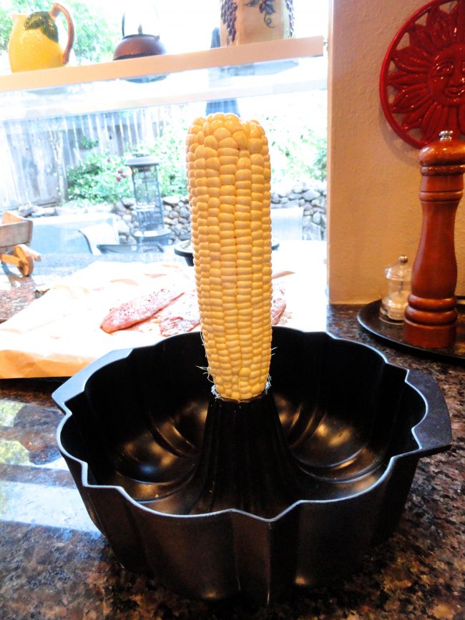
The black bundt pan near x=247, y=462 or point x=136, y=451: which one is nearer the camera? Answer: The black bundt pan near x=247, y=462 is nearer.
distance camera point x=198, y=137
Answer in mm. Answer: Roughly 323 mm from the viewpoint.
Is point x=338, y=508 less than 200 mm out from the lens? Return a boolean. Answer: false
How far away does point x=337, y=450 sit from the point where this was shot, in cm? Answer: It's roughly 40.3 cm from the lens.
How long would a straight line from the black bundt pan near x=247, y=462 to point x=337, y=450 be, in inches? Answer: Looks like 3.6 in.
